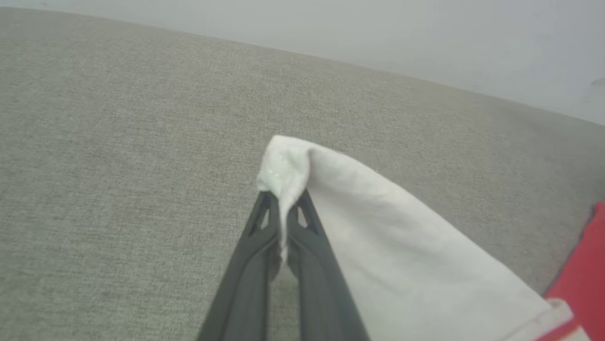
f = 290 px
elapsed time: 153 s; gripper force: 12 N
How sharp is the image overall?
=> Slightly soft and hazy
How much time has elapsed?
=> The elapsed time is 153 s.
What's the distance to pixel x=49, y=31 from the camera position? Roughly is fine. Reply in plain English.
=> 28 cm or so.
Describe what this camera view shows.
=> Dark gripper fingers reach up from the bottom of the view, holding a pinched corner of white cloth. Behind them is a broad grey-beige textured surface, with a pale plain area above it. Something red shows at the right edge, and there is a bit of red and white near the lower right.
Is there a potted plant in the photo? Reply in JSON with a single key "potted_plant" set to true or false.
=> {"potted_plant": false}
